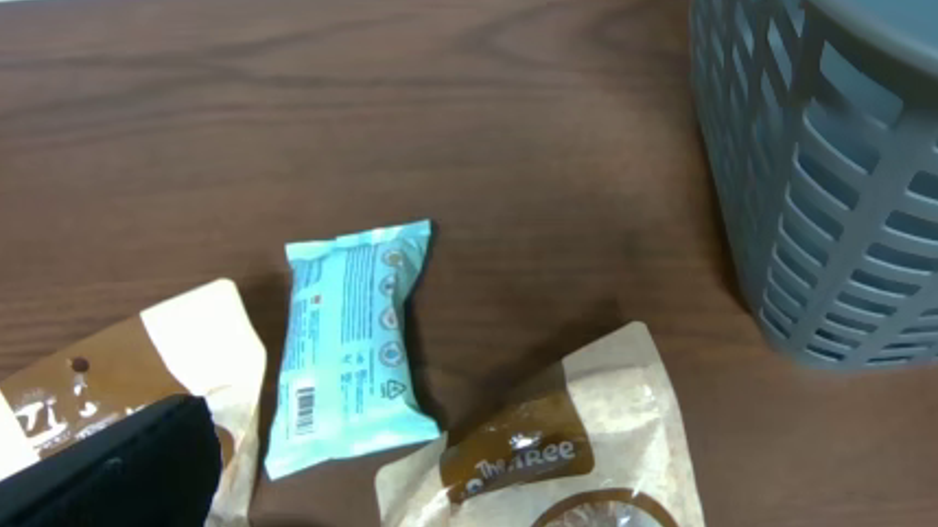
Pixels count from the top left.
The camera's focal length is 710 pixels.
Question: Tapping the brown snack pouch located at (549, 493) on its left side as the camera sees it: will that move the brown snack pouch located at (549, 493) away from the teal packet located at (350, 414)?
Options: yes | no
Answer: yes

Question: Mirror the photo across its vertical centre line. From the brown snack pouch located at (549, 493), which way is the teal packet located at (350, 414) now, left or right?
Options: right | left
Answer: right

